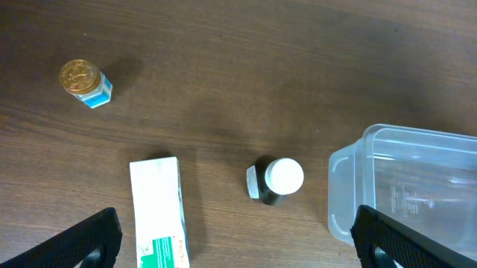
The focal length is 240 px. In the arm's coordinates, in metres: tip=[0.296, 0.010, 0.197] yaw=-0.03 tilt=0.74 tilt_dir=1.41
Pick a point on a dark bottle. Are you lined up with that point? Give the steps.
Dark bottle: at (276, 173)
Spot straight below the gripper: (217, 208)
Error right in the image ≈ 0.043 m
Error up in the image ≈ 0.031 m
Image right, in the arm's axes = (cos(yaw), sin(yaw)) = (cos(-0.03), sin(-0.03)) = (1.000, -0.030)
Image up, in the arm's axes = (-sin(yaw), cos(yaw)) = (0.030, 1.000)
Move = error right × image right + error up × image up = 0.043 × (1.000, -0.030) + 0.031 × (0.030, 1.000) = (0.044, 0.030) m
Goal = tip + move = (0.296, 0.010) + (0.044, 0.030) = (0.340, 0.040) m
Distance to move = √(0.044² + 0.030²) = 0.053 m
Lined up (within 0.02 m)? 0.053 ≥ 0.02, so no
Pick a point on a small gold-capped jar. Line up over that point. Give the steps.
Small gold-capped jar: at (83, 80)
Spot straight below the gripper: (217, 208)
Error right in the image ≈ -0.152 m
Error up in the image ≈ 0.132 m
Image right, in the arm's axes = (cos(yaw), sin(yaw)) = (cos(-0.03), sin(-0.03)) = (1.000, -0.030)
Image up, in the arm's axes = (-sin(yaw), cos(yaw)) = (0.030, 1.000)
Move = error right × image right + error up × image up = -0.152 × (1.000, -0.030) + 0.132 × (0.030, 1.000) = (-0.148, 0.137) m
Goal = tip + move = (0.296, 0.010) + (-0.148, 0.137) = (0.148, 0.147) m
Distance to move = √((-0.148)² + 0.137²) = 0.202 m
Lined up before moving (within 0.02 m)? 0.202 ≥ 0.02, so no
